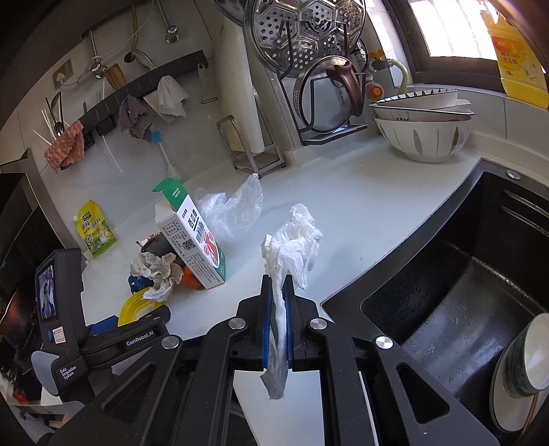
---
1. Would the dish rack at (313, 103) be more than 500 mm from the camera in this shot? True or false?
False.
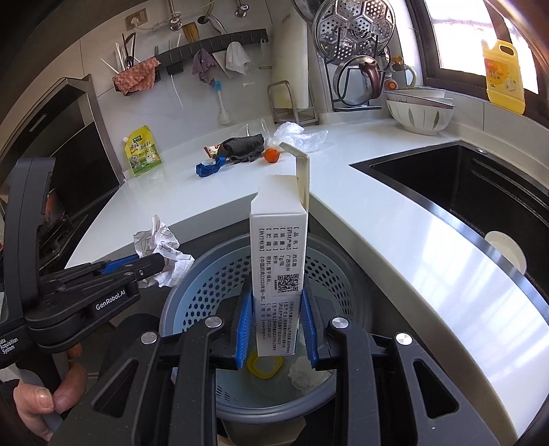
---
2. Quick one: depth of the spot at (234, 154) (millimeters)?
430 mm.
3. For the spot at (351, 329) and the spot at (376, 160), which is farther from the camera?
The spot at (376, 160).
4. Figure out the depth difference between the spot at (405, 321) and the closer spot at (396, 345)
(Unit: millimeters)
95 mm.
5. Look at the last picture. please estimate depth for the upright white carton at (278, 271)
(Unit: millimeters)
96 mm.
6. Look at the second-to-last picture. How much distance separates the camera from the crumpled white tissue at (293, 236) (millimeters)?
135 mm.
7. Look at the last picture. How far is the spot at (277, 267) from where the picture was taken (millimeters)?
95 mm.
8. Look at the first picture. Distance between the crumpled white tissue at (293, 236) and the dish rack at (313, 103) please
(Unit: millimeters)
331 mm.
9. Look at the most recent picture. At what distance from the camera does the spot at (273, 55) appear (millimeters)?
582 mm.
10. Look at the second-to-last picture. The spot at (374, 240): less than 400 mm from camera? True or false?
True.
